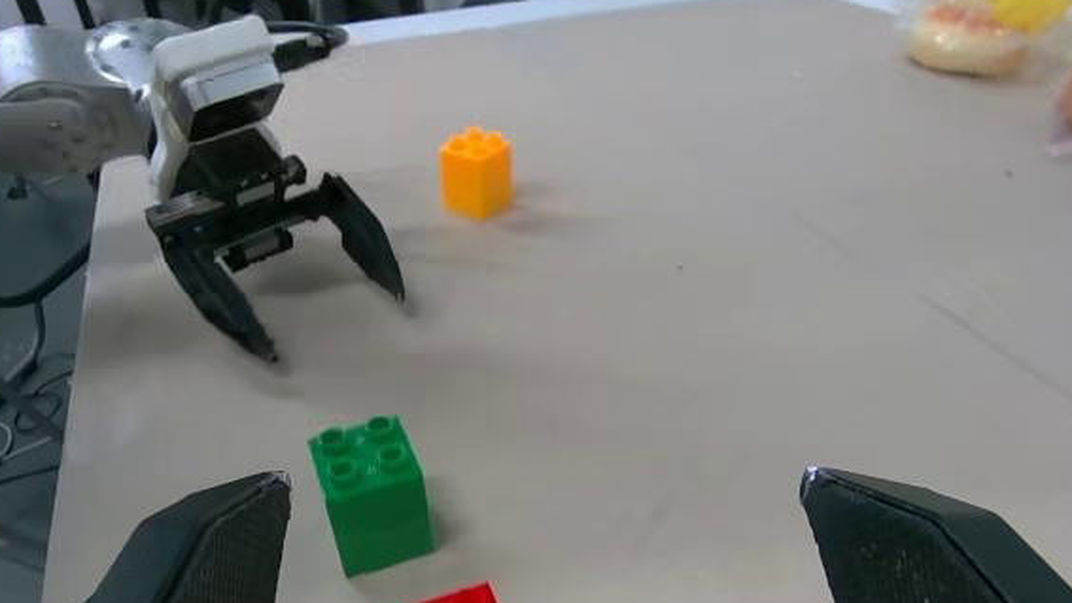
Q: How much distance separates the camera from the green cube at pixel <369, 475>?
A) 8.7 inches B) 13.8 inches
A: A
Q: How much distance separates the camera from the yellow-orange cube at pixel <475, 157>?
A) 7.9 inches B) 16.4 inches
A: B
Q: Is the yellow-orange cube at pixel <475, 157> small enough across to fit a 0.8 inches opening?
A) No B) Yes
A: A
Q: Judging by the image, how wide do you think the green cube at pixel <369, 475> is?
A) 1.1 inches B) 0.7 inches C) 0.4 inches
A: A
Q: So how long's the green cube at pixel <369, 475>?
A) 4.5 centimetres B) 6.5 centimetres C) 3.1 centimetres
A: A
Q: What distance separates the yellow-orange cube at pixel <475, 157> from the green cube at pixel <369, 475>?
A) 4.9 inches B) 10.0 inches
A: B
